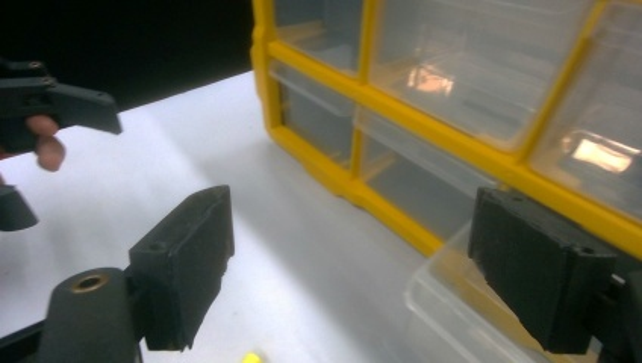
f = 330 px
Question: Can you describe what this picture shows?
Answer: Black gripper jaws are held over a white surface beside a yellow-framed unit of clear drawers, one of them pulled open, with another black gripper and some fingertips at the left.

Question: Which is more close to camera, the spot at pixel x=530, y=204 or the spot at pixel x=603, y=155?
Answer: Should be the spot at pixel x=530, y=204.

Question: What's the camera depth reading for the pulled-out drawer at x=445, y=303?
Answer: Approximately 0.141 m.

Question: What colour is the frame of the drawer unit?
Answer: The frame of the drawer unit is yellow.

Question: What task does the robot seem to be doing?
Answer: Putting something in or taking something from a drawer

